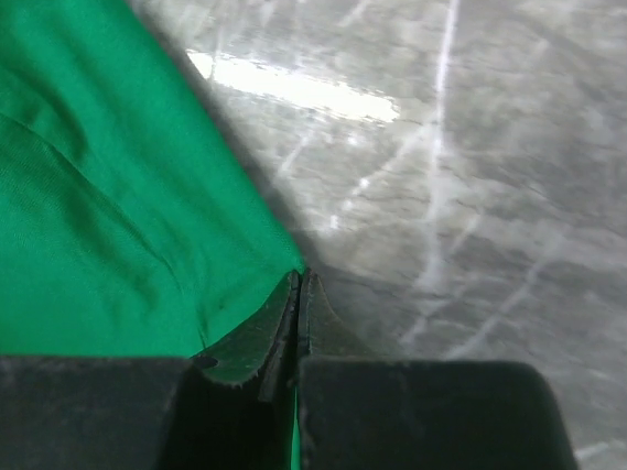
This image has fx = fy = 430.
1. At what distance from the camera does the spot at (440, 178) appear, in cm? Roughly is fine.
Roughly 13 cm
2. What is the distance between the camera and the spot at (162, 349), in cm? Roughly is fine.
Roughly 18 cm
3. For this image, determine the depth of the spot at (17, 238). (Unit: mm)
Roughly 179 mm
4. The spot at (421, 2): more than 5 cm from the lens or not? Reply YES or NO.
YES
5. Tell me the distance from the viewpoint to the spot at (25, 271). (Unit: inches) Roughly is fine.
Roughly 7 in
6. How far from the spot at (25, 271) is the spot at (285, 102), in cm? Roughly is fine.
Roughly 13 cm
